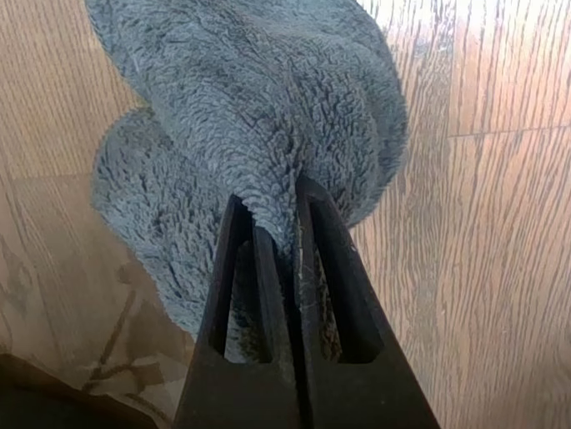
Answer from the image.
| pixel (531, 130) distance to camera (inches) | 19.0 |
| pixel (407, 232) distance from viewpoint (inches) | 20.2 |
| shallower of pixel (437, 354) and pixel (565, 49) | pixel (565, 49) |
| camera-to-pixel (463, 128) distance (inches) | 18.8 |
| estimated depth of pixel (533, 194) (inches) | 20.0 |
| pixel (463, 253) observed depth (inches) | 20.7 |
